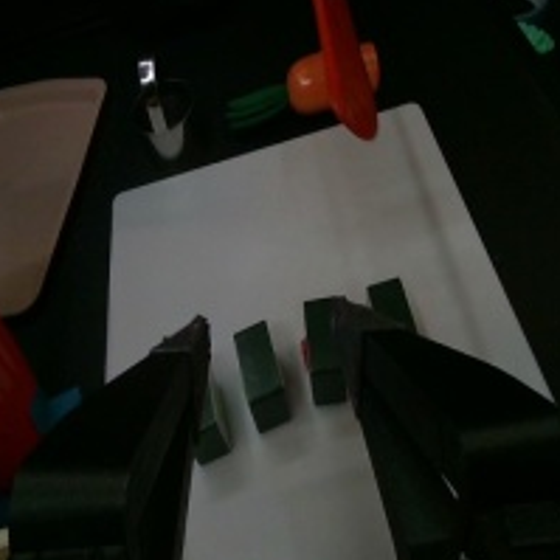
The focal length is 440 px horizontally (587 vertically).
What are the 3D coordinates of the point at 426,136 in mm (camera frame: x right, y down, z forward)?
(103, -76, 306)

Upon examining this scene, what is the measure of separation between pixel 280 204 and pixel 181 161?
0.279ft

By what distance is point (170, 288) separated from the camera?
0.927ft

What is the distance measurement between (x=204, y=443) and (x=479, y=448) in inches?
6.62

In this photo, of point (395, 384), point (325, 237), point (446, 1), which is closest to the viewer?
point (395, 384)

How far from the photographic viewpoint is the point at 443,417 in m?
0.08

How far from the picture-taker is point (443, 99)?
0.32 meters

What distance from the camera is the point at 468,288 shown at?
0.26m

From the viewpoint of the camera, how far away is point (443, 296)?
10.08 inches

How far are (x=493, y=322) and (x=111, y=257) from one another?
0.803 feet

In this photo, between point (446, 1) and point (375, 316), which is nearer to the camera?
point (375, 316)

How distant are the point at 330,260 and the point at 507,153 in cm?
13.3

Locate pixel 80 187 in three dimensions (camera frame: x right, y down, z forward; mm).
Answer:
(-157, -55, 332)

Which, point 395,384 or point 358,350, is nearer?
point 395,384

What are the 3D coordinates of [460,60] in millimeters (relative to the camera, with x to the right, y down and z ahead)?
(138, -127, 334)

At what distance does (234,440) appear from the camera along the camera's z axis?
238 mm

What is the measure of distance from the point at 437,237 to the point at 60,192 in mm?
277

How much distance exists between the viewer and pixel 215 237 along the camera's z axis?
0.29 m

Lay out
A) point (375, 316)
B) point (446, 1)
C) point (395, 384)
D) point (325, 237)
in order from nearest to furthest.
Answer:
point (395, 384)
point (375, 316)
point (325, 237)
point (446, 1)

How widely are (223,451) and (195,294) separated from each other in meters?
0.08

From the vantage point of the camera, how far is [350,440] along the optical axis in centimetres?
23.0

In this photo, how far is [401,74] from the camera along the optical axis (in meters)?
0.34
